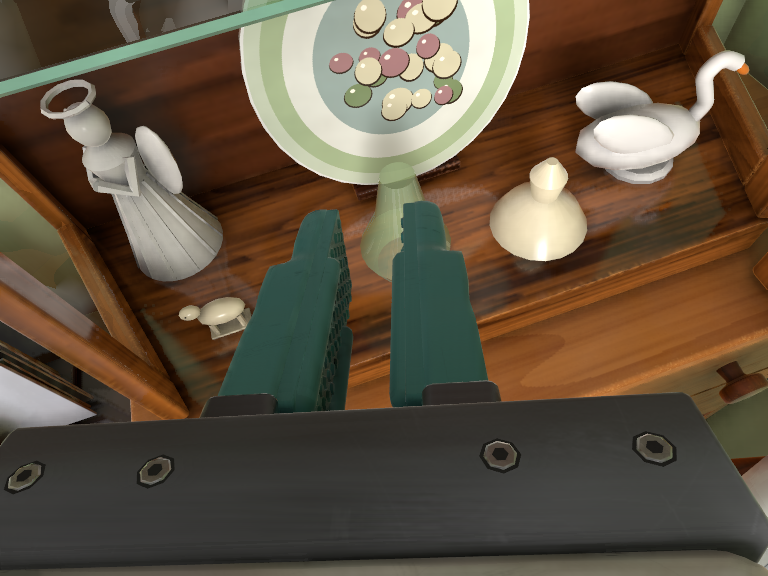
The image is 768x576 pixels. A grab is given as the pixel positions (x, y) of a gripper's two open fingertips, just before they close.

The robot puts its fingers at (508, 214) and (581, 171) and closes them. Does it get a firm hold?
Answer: Yes

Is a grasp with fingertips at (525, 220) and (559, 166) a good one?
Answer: Yes

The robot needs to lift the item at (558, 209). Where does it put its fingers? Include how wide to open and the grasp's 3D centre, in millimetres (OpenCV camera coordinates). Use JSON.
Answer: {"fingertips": [[504, 174], [591, 193]], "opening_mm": 67, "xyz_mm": [128, -81, 391]}

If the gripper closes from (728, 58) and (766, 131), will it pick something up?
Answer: No

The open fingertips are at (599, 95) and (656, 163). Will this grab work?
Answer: Yes

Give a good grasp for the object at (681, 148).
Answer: [[674, 94], [745, 86]]

